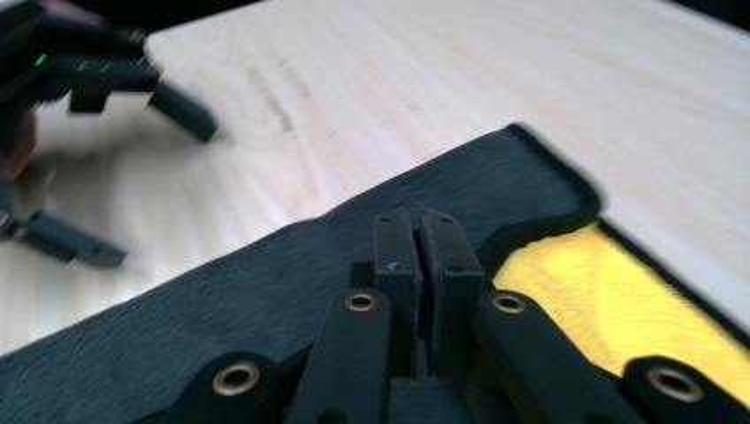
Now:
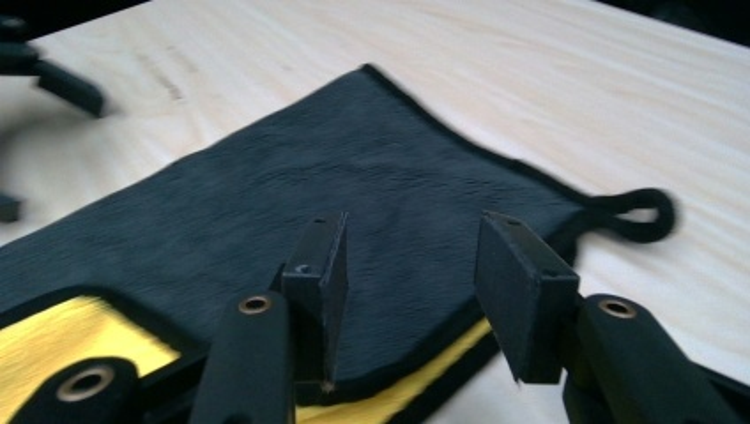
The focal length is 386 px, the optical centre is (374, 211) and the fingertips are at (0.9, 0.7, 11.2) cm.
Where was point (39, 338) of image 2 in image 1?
out of view
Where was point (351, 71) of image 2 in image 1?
[497, 129]
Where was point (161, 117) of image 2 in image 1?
[271, 153]
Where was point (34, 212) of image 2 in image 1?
[133, 258]
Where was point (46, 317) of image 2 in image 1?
out of view
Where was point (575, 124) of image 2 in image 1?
out of view
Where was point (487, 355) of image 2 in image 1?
out of view
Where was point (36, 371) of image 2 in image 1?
out of view
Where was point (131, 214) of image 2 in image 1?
[239, 291]
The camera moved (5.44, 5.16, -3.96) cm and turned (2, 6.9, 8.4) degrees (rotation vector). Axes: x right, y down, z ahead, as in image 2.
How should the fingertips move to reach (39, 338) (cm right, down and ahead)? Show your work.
Match in image 1: out of view, so can't triangulate
Depth ≈ 14.9 cm
Right of the camera ≈ -13.1 cm
Down from the camera ≈ 5.0 cm
Offset = (right, down, depth) - fingertips = (-13.1, 5.0, 14.9) - (0.9, 0.7, 11.2) = (-14.0, 4.3, 3.7) cm
Would closing now pinch that exact spot? no
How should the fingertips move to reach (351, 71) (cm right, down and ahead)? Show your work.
Match in image 1: (497, 129)
Lens distortion: small
Without the rotation = (497, 129) rotated by (-2, -6.9, -8.4) degrees = (435, 132)
Parallax in x = 435 - 351 = 84 px
Pixels from centre = 435 - 374 = 61 px
Depth = (focal length · move right - pixels from centre · move ahead) / parallax = (386 · 5.44 - 61 · (-3.96)) / 84 = (2099.84 - (-241.56)) / 84 = 2341.4 / 84 = 27.9 cm
Right of the camera = (x - centre x) · depth / focal length = (351 - 374) · 27.9 / 386 = -1.7 cm
Down from the camera = (y - centre y) · depth / focal length = (71 - 211) · 27.9 / 386 = -10.1 cm
Offset = (right, down, depth) - fingertips = (-1.7, -10.1, 27.9) - (0.9, 0.7, 11.2) = (-2.6, -10.8, 16.7) cm
Would closing now pinch that exact spot? no
